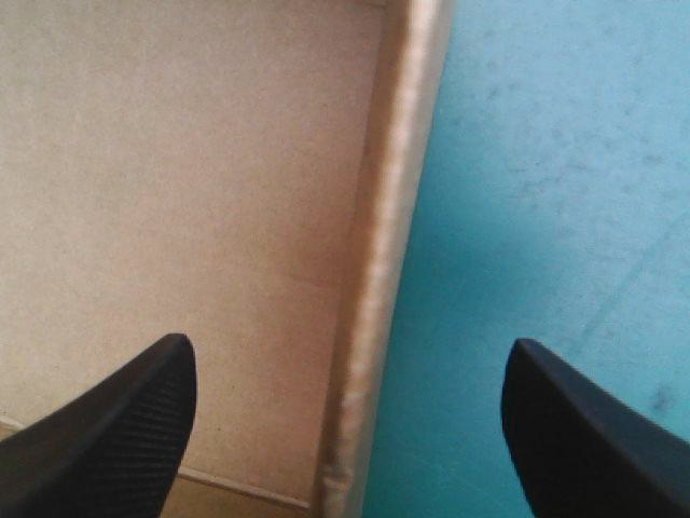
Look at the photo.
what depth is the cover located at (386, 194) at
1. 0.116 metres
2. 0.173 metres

2

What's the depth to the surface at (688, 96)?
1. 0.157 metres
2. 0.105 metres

1

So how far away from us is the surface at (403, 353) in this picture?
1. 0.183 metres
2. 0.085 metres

1

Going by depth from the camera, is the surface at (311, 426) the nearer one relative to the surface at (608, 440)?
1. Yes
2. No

2

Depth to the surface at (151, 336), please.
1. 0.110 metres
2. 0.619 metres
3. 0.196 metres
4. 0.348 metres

3

